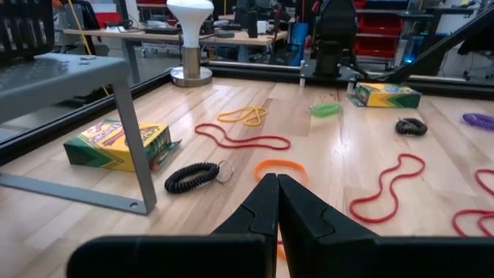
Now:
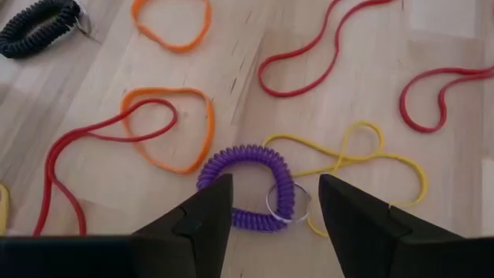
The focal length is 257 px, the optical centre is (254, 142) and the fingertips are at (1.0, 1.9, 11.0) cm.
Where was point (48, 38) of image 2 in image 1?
[200, 182]
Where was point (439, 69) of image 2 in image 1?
[469, 210]
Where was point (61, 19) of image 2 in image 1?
[209, 174]
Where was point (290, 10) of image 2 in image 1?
[355, 178]
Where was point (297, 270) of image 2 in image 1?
out of view
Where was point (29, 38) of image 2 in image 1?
[187, 182]
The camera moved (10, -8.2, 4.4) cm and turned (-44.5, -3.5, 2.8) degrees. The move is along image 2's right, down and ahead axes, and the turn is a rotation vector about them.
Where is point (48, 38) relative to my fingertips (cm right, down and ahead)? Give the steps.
In image 1: (200, 182)
Lens distortion: small
Without the rotation = (200, 182) rotated by (44.5, 3.5, -2.8) degrees = (204, -38)
Shift in x = 204 - 48 = 156 px
Pixels from centre = 204 - 254 = -50 px
Depth = (focal length · move right - pixels from centre · move ahead) / shift = (257 · 10 - (-50) · 4.4) / 156 = (2570 - (-220)) / 156 = 2790 / 156 = 17.9 cm
Right of the camera ≈ -14.6 cm
Down from the camera ≈ -7.4 cm
Offset = (right, down, depth) - fingertips = (-14.6, -7.4, 17.9) - (1.0, 1.9, 11.0) = (-15.6, -9.3, 6.9) cm
If I closed now, would that point be between the fingertips? no
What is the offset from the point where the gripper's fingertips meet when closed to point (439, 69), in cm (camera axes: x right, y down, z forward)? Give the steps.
In image 1: (469, 210)
Lens distortion: small
Without the rotation = (469, 210) rotated by (44.5, 3.5, -2.8) degrees = (527, -21)
Shift in y = -21 - 69 = -90 px
Pixels from centre = -21 - 142 = -163 px
Depth = (focal length · move down - pixels from centre · move ahead) / shift = (257 · (-8.2) - (-163) · 4.4) / (-90) = (-2107.4 - (-717.2)) / (-90) = -1390.2 / (-90) = 15.4 cm
Right of the camera ≈ 11.3 cm
Down from the camera ≈ -4.4 cm
Offset = (right, down, depth) - fingertips = (11.3, -4.4, 15.4) - (1.0, 1.9, 11.0) = (10.3, -6.3, 4.4) cm
If I closed now, would that point be between the fingertips? no
